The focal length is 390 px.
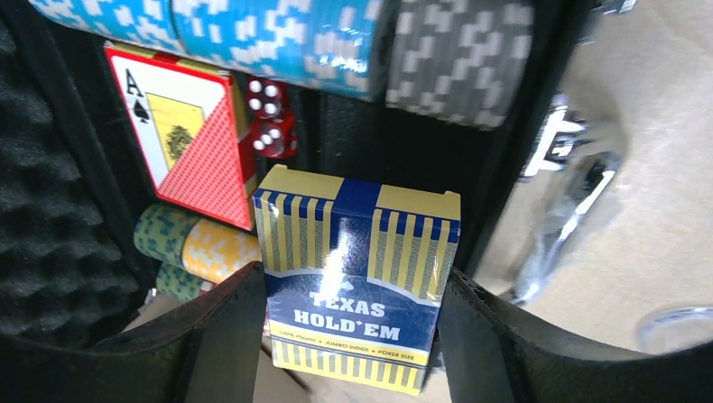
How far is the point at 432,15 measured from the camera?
0.104 meters

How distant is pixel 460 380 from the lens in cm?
11.2

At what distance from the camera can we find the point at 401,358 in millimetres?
150

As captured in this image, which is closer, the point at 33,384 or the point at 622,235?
the point at 33,384

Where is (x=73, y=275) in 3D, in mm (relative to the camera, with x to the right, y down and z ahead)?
(-174, 45, 238)

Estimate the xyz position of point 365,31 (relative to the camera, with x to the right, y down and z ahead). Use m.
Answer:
(0.002, -0.048, 0.110)

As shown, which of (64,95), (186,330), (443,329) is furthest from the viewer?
(64,95)

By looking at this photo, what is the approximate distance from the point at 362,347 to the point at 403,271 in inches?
1.73

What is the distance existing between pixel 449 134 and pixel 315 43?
70 millimetres

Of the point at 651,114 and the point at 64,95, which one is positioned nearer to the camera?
the point at 651,114

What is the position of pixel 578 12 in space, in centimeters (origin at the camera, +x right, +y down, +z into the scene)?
(5.4, -4.6, 9.5)

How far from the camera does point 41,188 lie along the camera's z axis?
203mm

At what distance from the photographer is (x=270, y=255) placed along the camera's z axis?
0.440ft

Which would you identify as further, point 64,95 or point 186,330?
point 64,95

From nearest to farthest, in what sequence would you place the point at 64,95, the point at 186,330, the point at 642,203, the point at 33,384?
the point at 33,384
the point at 186,330
the point at 642,203
the point at 64,95

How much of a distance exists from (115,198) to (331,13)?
0.185 m

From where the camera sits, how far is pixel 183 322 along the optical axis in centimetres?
8.7

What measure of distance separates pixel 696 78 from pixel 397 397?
315 mm

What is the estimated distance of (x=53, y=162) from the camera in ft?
0.670

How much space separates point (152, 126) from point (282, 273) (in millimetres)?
114

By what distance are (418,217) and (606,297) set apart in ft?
0.452

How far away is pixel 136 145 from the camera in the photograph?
21.6 cm

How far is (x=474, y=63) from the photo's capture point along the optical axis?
104mm
